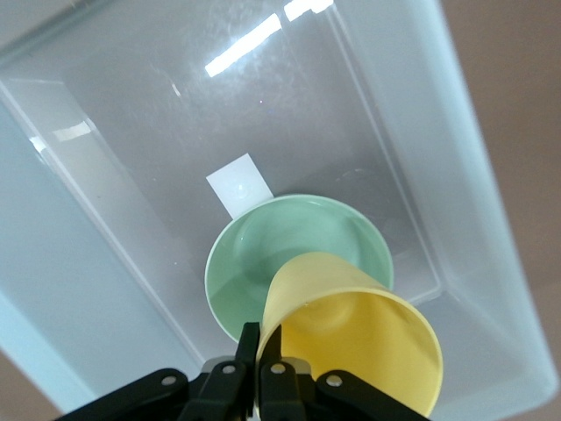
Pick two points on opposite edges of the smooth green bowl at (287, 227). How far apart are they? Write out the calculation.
Physical size ~ 12.3 cm
Edges: (205, 286), (377, 229)
Size in pixels = sqrt((377 - 205)**2 + (286 - 229)**2) = 181 px
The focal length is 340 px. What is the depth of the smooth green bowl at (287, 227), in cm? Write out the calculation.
Depth = focal length * physical size / size in pixels = 340 * 12.3 / 181 = 23.1 cm
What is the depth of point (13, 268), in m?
0.189
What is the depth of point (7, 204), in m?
0.208
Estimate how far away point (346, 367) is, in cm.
19.7
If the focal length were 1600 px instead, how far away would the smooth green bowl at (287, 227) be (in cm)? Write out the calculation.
Depth = focal length * physical size / size in pixels = 1600 * 12.3 / 181 = 108.7 cm
